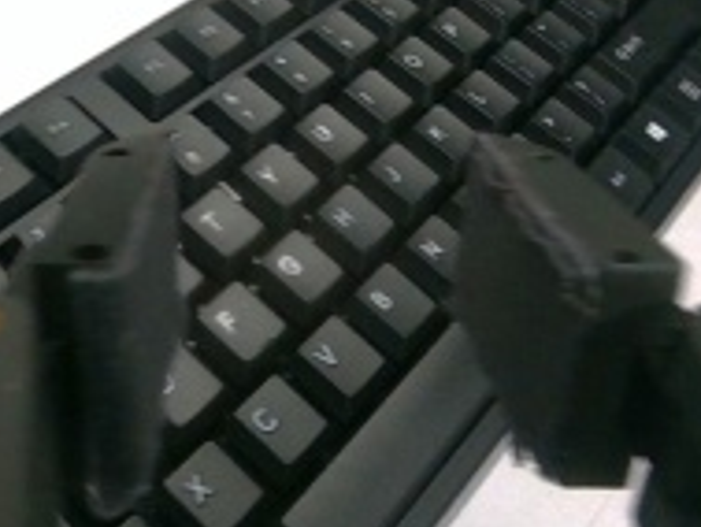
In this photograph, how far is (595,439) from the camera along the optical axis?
3.50 inches

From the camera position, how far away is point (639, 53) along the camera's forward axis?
0.240 metres

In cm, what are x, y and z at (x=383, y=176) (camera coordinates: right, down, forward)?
(0.7, -2.0, 18.9)

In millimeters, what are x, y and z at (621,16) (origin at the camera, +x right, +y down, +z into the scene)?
(80, -74, 251)

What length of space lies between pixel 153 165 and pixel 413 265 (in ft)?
0.304

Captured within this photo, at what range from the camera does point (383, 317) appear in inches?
6.70

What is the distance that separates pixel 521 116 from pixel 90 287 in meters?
0.162

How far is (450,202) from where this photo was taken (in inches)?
7.57

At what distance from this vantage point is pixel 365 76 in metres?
0.204

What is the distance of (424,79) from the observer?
0.686 ft

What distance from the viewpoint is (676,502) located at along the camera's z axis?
0.258 feet

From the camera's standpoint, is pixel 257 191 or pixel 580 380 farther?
pixel 257 191

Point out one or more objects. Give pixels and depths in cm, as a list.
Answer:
- letter keys (298, 276): 16.9 cm

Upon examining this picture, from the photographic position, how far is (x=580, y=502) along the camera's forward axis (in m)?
0.182

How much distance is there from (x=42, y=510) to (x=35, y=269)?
2.7 cm

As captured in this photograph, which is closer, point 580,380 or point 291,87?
point 580,380

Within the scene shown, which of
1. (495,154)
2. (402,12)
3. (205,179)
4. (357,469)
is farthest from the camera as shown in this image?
(402,12)

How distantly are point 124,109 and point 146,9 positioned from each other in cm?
6.0
